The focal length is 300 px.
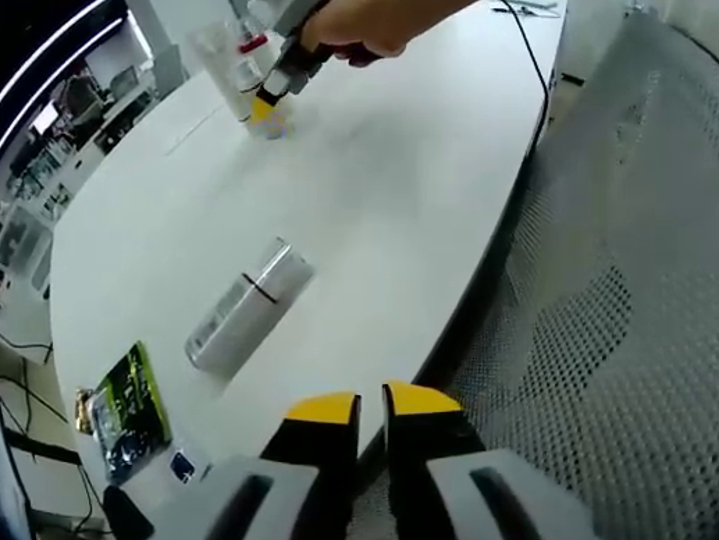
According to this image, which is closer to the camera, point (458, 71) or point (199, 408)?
point (199, 408)

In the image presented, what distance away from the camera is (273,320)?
0.220 m

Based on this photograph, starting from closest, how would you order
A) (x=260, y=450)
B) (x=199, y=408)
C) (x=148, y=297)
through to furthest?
(x=260, y=450) → (x=199, y=408) → (x=148, y=297)

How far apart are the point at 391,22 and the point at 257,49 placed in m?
0.218

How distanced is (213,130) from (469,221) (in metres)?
0.462

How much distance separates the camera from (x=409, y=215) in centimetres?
23.9

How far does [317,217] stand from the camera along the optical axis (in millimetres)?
262

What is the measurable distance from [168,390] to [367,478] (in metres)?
0.188

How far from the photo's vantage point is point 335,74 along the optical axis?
426 mm

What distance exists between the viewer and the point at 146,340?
245 millimetres

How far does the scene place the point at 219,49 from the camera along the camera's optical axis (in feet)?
0.832

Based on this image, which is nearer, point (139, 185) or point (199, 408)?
point (199, 408)

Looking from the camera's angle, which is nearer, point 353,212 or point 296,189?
point 353,212

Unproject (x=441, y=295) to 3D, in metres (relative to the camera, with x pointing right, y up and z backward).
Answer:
(0.057, -0.018, -0.199)

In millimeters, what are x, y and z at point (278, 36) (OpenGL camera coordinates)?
(-289, 791, -746)

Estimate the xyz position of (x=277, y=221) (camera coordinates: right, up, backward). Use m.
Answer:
(-0.079, 0.045, -0.273)

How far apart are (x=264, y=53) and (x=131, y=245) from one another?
1.079 ft

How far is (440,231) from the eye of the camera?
225mm

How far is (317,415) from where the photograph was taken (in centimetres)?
8.8

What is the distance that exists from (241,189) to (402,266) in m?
0.215

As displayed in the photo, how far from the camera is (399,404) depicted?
92mm

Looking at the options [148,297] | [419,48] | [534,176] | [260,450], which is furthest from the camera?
[419,48]

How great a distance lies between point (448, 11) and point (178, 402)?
15.71 inches
